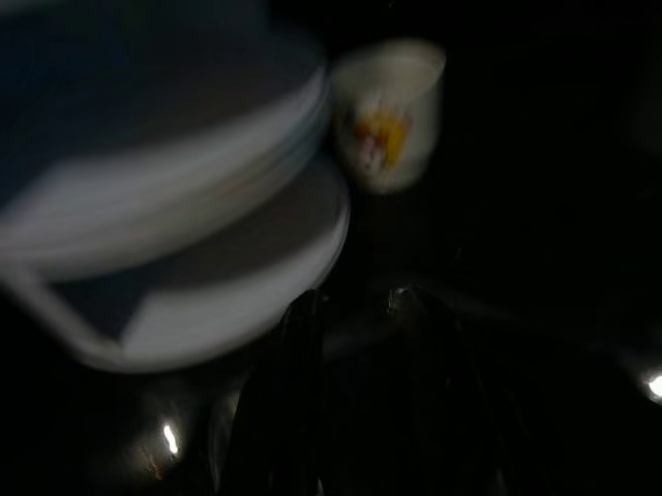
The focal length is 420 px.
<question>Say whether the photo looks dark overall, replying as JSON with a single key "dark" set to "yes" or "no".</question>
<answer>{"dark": "yes"}</answer>
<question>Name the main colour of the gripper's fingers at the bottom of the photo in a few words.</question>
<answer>Black</answer>
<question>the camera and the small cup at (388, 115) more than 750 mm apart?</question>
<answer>no</answer>
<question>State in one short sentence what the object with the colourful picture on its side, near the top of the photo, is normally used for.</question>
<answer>It is a cup, normally used for holding drinks.</answer>
